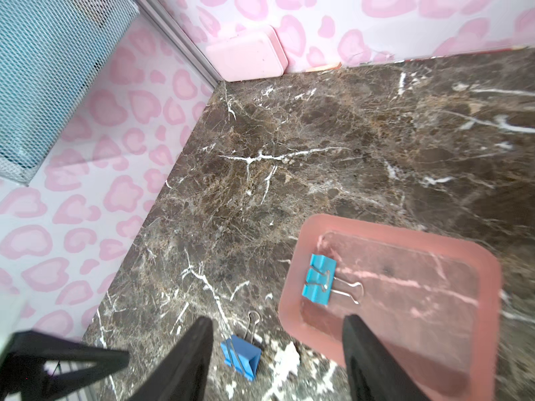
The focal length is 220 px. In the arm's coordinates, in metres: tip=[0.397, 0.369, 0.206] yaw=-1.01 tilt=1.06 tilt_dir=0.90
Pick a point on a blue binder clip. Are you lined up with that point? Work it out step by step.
Blue binder clip: pixel (242, 354)
Going straight down, the gripper lands at: (368, 333)
Error right in the picture ≈ -0.151 m
Error up in the picture ≈ -0.022 m
Picture right, in the arm's axes = (cos(yaw), sin(yaw)) = (cos(-1.01), sin(-1.01)) = (0.532, -0.847)
Picture up, in the arm's axes = (-sin(yaw), cos(yaw)) = (0.847, 0.532)
Move = error right × picture right + error up × picture up = -0.151 × (0.532, -0.847) + (-0.022) × (0.847, 0.532) = (-0.099, 0.116) m
Target = tip + move = (0.397, 0.369) + (-0.099, 0.116) = (0.298, 0.485) m
Length of the move = √((-0.099)² + 0.116²) = 0.153 m
Lined up (within 0.02 m)? 0.153 ≥ 0.02, so no
